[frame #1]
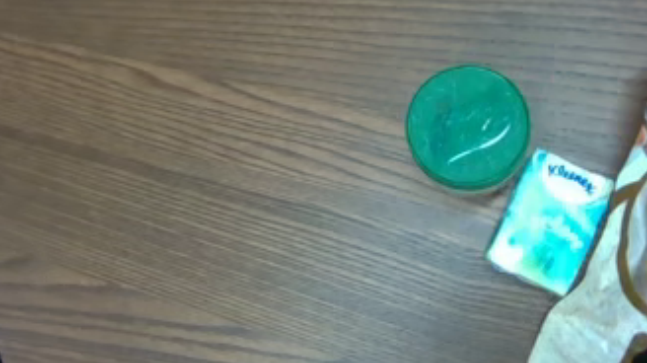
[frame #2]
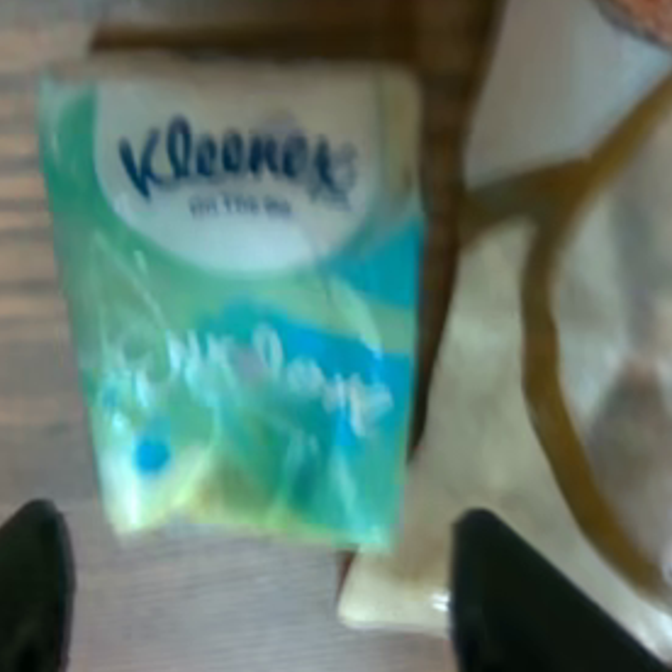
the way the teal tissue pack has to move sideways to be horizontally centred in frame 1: left.
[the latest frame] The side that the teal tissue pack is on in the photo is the left.
